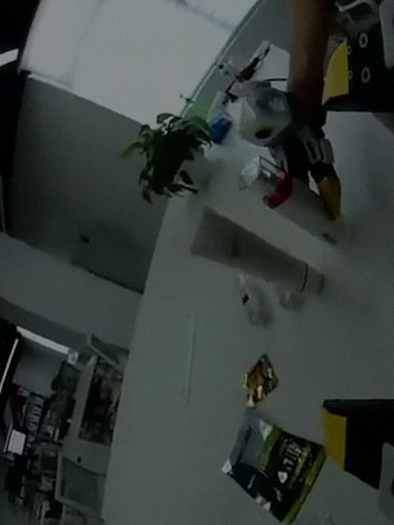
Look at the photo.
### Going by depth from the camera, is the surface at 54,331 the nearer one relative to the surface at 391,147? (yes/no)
No

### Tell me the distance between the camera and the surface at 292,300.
375 mm

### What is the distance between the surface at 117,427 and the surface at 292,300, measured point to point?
917 mm

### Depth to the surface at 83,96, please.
2225 mm

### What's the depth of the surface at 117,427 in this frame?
923 mm

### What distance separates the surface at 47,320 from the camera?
2621 mm

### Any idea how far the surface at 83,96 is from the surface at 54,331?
2518 mm

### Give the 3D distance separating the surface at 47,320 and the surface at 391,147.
3069 mm

